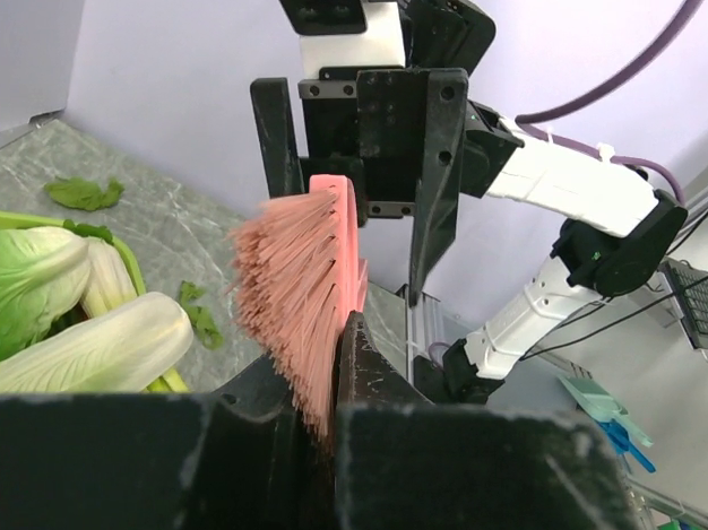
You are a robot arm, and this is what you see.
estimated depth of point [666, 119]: 26.7 in
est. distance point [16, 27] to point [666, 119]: 36.7 in
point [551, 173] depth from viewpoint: 15.3 in
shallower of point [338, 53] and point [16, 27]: point [338, 53]
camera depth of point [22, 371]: 12.0 in
